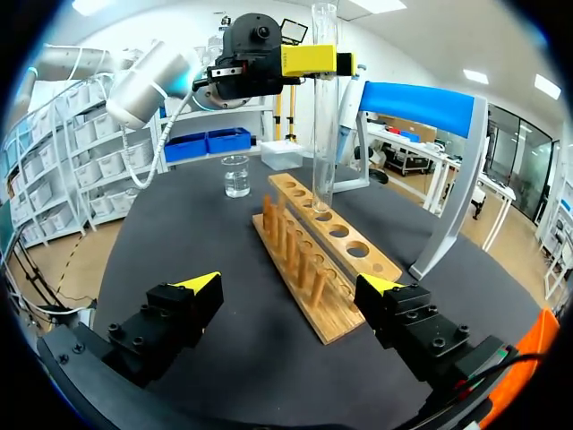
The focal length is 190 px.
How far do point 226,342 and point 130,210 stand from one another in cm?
42.8

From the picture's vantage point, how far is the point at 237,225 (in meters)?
0.333

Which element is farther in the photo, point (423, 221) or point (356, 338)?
point (423, 221)

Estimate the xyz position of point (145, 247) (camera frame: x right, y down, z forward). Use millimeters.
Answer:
(-260, 69, 261)

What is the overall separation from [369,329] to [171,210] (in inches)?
16.95

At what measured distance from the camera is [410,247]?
0.910 ft

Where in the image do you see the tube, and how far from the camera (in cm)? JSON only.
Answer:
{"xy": [322, 117], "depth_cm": 14.7}

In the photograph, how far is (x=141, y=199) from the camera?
413mm

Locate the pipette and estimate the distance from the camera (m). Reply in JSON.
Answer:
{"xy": [348, 111], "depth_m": 0.314}

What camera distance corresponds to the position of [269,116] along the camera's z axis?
6.939 feet

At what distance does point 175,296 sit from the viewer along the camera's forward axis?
0.062 metres

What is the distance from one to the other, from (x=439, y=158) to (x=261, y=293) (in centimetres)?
177.7

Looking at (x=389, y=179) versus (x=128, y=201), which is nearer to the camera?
(x=128, y=201)

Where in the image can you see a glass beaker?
(237, 175)

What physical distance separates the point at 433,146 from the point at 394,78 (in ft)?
8.234

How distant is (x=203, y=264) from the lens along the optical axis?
0.808ft

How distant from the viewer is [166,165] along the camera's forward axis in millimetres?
1482

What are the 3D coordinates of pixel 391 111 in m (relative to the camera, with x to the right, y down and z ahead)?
(0.173, -0.166, 0.257)

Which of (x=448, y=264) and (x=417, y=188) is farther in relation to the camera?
(x=417, y=188)

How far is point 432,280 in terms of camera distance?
0.690ft
